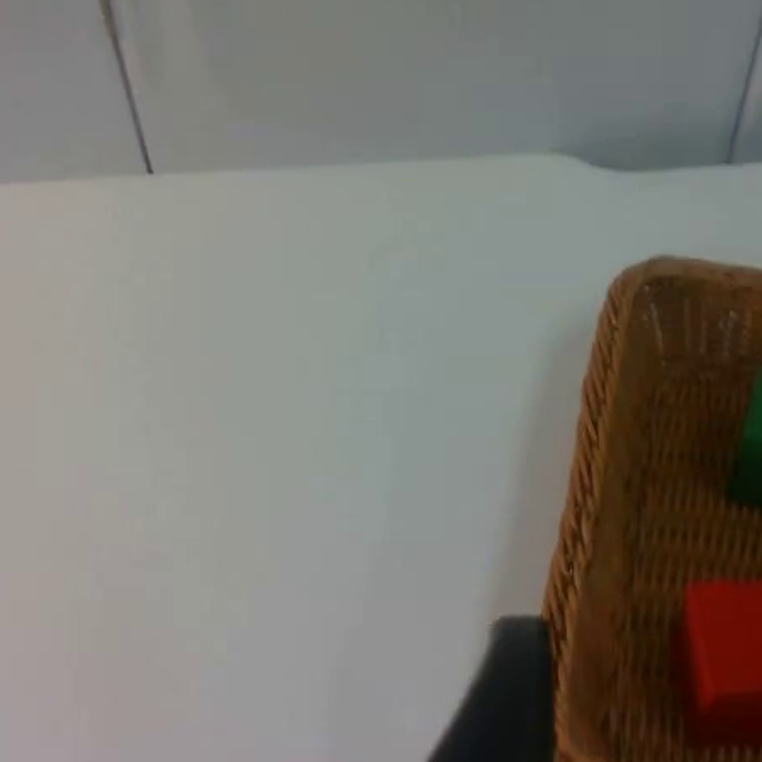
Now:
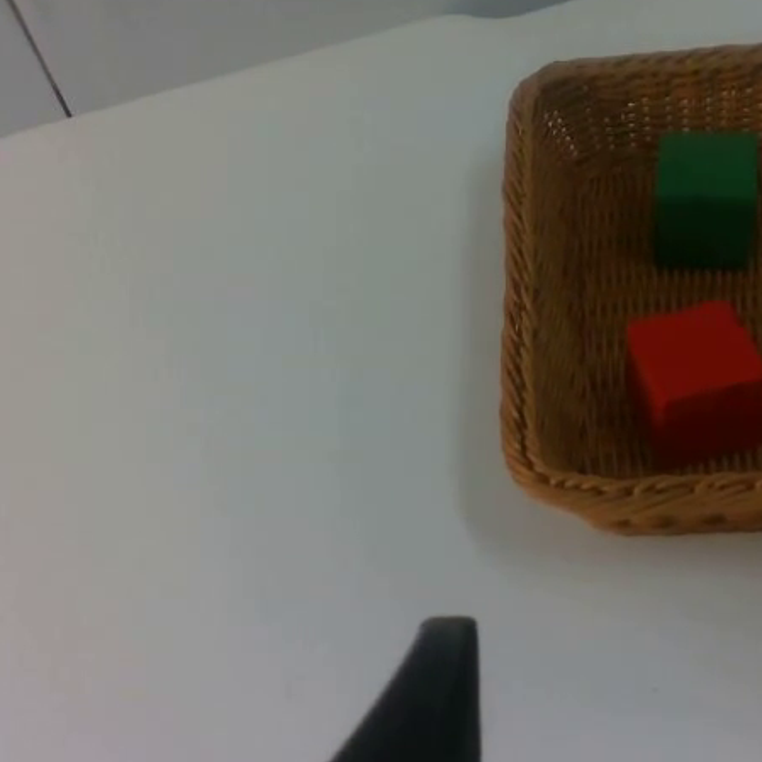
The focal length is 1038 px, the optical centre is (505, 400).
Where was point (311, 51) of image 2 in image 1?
[415, 165]
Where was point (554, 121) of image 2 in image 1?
[649, 315]
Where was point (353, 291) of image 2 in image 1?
[404, 444]
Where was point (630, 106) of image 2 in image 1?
[731, 315]
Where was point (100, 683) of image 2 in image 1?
out of view
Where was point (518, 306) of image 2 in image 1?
[575, 534]
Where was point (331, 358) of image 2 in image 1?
[365, 518]
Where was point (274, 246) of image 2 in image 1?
[333, 374]
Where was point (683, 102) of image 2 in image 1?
out of view
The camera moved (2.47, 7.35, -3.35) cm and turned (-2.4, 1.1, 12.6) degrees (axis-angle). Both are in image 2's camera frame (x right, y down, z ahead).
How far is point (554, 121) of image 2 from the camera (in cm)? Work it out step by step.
In image 1: (649, 315)
Lens distortion: small
Without the rotation = (649, 315) rotated by (2.4, -1.1, -12.6) degrees = (603, 244)
Parallax in y = 244 - 121 = 123 px
Pixels from centre = 244 - 400 = -156 px
Depth = (focal length × move down - pixels from centre × move ahead) / parallax = (1038 × 7.35 - (-156) × (-3.35)) / 123 = (7629.3 - 522.6) / 123 = 7106.7 / 123 = 57.8 cm
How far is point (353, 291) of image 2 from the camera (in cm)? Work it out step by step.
In image 1: (404, 444)
Lens distortion: small
Without the rotation = (404, 444) rotated by (2.4, -1.1, -12.6) degrees = (391, 424)
Parallax in y = 424 - 291 = 133 px
Pixels from centre = 424 - 400 = 24 px
Depth = (focal length × move down - pixels from centre × move ahead) / parallax = (1038 × 7.35 - 24 × (-3.35)) / 133 = (7629.3 - (-80.4)) / 133 = 7709.7 / 133 = 58.0 cm
